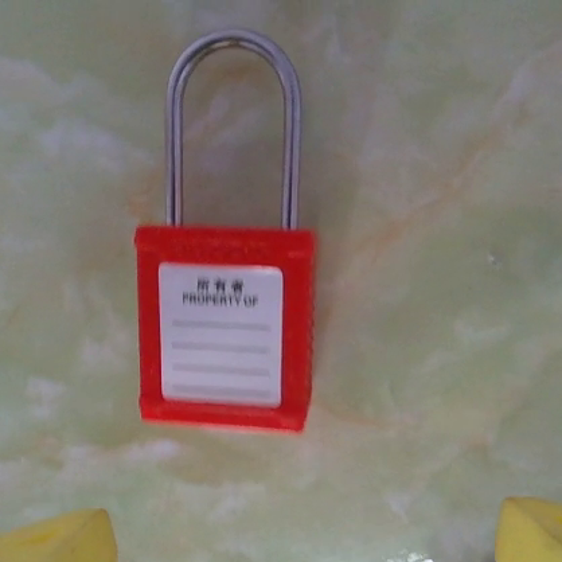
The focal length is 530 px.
If this photo were turned upside down, which would then appear higher in it: the shackle or the padlock?
(A) the padlock
(B) the shackle
-> A
If you cropped rows off the bottom of the photo one at a time, which of the shackle or the padlock would disappear first?
(A) the padlock
(B) the shackle
-> A
